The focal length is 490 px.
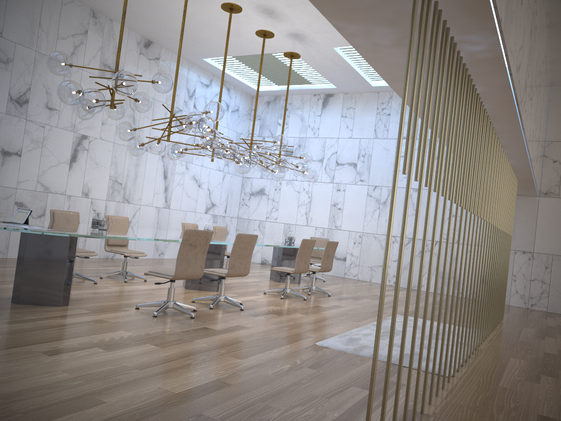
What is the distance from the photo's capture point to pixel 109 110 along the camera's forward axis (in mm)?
6506

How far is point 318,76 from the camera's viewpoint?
41.1ft

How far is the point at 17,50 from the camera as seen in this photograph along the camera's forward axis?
846 centimetres

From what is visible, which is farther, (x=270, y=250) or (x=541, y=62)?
(x=270, y=250)

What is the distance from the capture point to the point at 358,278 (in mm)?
12726

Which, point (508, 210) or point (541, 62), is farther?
point (508, 210)

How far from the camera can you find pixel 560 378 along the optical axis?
15.5ft

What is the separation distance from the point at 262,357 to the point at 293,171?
33.0ft

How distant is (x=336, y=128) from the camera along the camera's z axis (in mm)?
13412

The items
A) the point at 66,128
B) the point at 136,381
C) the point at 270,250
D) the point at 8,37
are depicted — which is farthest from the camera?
the point at 270,250

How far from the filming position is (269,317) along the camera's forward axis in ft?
20.0

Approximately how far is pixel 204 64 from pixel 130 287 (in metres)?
7.15

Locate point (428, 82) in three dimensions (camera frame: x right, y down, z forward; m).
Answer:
(0.80, -0.69, 2.62)

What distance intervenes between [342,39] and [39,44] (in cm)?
569

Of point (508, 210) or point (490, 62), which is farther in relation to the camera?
point (508, 210)

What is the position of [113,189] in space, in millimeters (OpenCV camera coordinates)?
(-3633, -446, 10547)

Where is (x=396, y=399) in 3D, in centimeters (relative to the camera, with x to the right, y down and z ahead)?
(63, 103, 265)

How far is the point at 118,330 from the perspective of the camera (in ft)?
14.8

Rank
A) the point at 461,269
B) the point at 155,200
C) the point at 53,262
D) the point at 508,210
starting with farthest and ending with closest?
the point at 155,200 > the point at 508,210 > the point at 53,262 > the point at 461,269

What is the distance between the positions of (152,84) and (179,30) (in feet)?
14.7

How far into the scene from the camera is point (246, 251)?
21.1 ft

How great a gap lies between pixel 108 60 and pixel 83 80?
31.5 inches

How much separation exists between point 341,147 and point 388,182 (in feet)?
5.57
